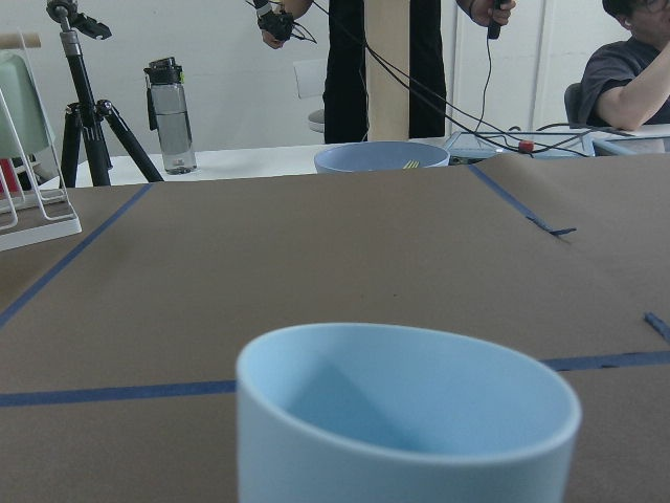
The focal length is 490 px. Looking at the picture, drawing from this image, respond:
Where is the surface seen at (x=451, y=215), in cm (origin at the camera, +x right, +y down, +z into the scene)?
(11.0, -3.7, 46.0)

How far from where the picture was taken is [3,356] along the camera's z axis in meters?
0.284

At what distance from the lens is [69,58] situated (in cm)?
69.4

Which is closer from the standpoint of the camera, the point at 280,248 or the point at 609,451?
the point at 609,451

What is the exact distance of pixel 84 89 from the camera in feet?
2.322

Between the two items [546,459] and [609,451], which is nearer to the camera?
[546,459]

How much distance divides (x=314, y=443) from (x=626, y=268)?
1.090 ft

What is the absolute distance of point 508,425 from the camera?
14.8cm

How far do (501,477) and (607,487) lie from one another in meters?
0.123

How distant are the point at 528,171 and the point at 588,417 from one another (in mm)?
412

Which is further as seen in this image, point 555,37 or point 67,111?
point 555,37

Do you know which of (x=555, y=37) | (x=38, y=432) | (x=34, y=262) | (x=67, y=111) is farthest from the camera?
(x=555, y=37)

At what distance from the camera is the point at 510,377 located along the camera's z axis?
0.507ft

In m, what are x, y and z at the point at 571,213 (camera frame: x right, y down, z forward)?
(0.218, -0.038, 0.451)

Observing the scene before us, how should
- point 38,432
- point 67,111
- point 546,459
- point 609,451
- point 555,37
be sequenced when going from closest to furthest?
point 546,459 < point 609,451 < point 38,432 < point 67,111 < point 555,37

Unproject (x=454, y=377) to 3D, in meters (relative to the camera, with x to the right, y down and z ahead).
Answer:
(0.038, 0.040, 0.156)

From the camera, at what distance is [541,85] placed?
2.459m

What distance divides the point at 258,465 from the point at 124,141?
0.778 meters

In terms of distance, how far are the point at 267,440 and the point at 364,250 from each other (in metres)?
0.299

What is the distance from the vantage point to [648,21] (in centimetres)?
131.3

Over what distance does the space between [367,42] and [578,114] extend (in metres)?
0.706

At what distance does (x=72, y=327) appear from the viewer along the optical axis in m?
0.311

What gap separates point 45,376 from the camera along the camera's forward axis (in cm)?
26.5
